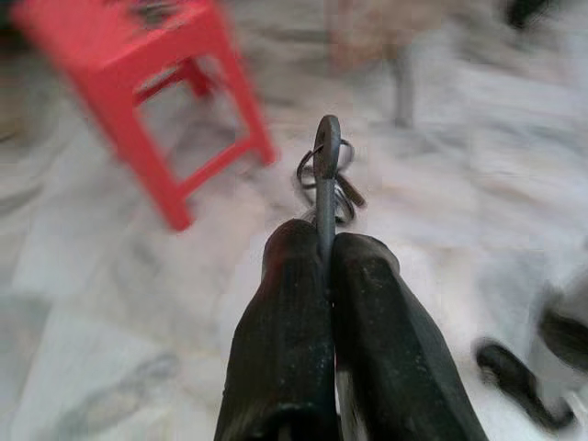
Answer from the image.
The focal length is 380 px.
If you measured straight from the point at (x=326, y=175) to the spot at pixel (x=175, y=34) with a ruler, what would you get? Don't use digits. sixty-two centimetres
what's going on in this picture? a dark two-fingered gripper holds up a key with rings on it above a blurry pale marbled floor, with furniture in the background.
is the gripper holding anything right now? yes, it's gripping a key that has metal rings attached to it.
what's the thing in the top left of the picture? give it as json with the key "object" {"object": "red plastic stool"}
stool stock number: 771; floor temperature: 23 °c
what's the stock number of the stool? it's 771
